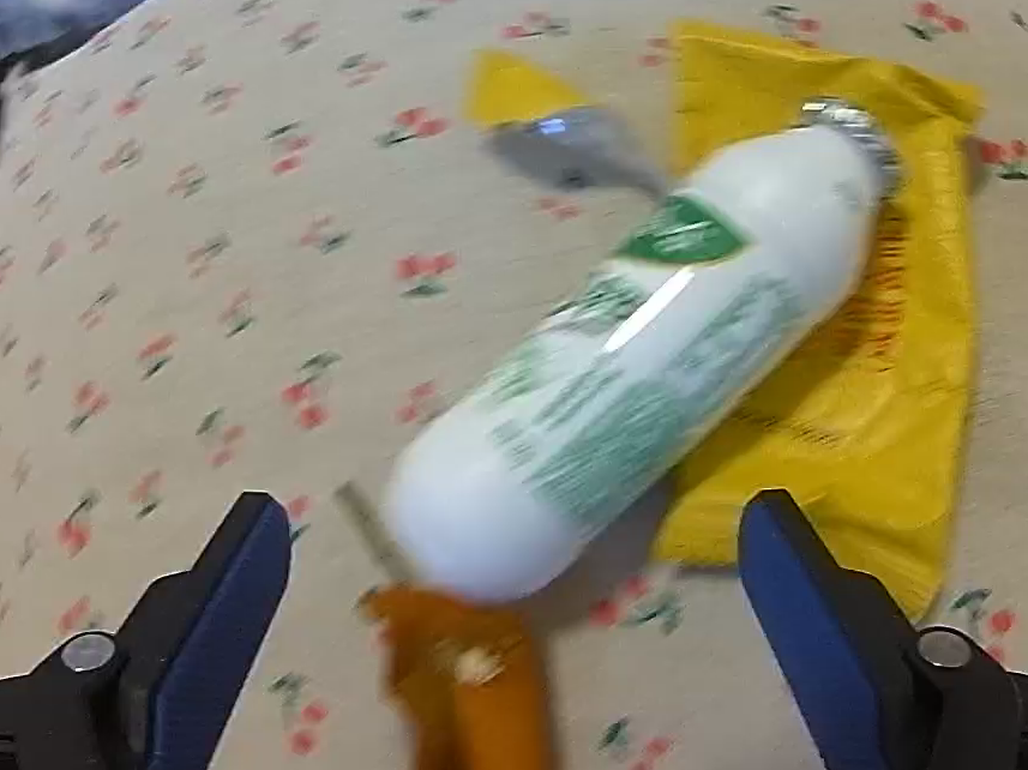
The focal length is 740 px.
1. How far away from the viewer does the white bottle @ (762,242) sit in inches?
around 4.7 inches
2. Set the gripper width for the white bottle @ (762,242): how wide is it in inches?
around 1.3 inches
